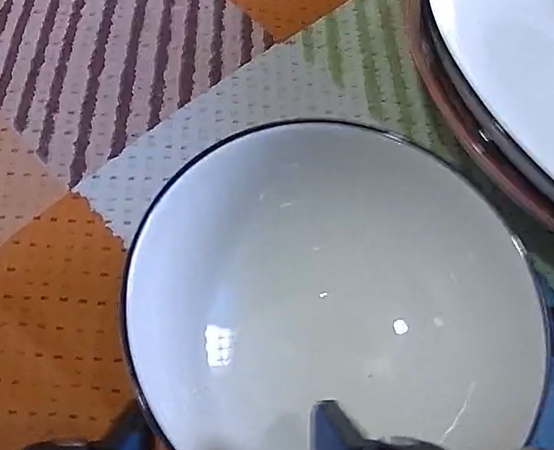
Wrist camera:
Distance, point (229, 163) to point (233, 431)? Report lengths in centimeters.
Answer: approx. 7.1 cm
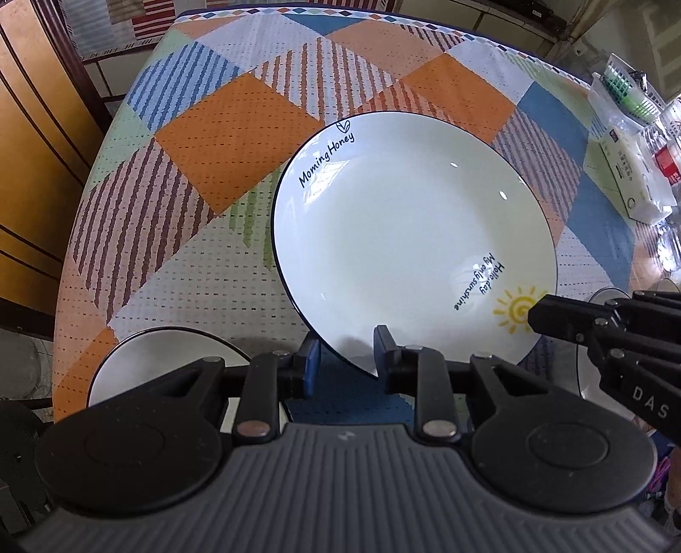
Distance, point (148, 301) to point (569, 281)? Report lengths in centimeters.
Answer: approx. 36.5 cm
